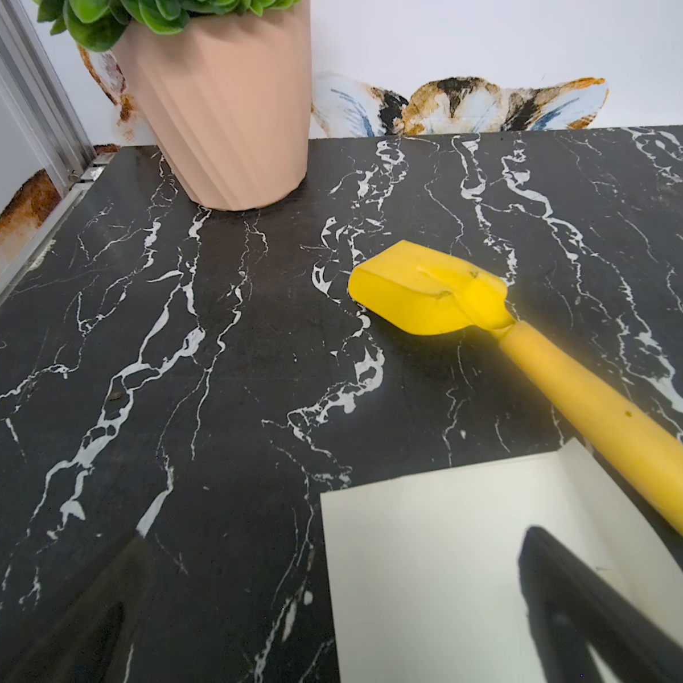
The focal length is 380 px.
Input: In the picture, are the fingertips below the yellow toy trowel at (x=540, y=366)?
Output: Yep.
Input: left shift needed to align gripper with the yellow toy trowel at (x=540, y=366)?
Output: Nope.
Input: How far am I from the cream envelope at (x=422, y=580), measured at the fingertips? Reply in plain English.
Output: Distance is 71 millimetres.
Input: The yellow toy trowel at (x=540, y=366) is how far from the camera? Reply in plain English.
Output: The camera is 174 millimetres from the yellow toy trowel at (x=540, y=366).
